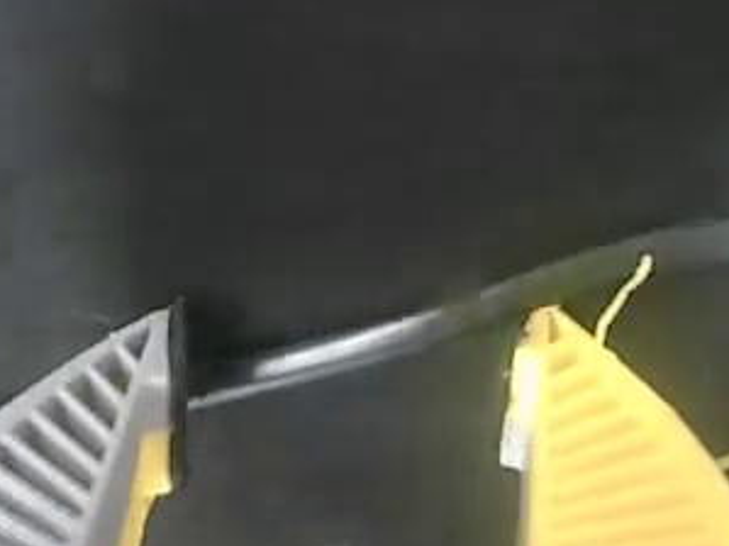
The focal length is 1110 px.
| distance from camera to the spot at pixel [232, 474] (metres) | 0.133 |
| camera-nearest of the spot at pixel [118, 491] and the spot at pixel [418, 361] | spot at pixel [118, 491] |
| the spot at pixel [432, 471] to the spot at pixel [18, 132] dist (metres) | 0.062 |
| the spot at pixel [432, 471] distance to camera (metres) | 0.135 |
| viewer distance to the spot at pixel [696, 32] (metres) | 0.114 |
| real distance the spot at pixel [232, 474] to the spot at pixel [118, 491] (metres) | 0.033 |
| the spot at pixel [18, 132] distance to camera (metres) | 0.113 |
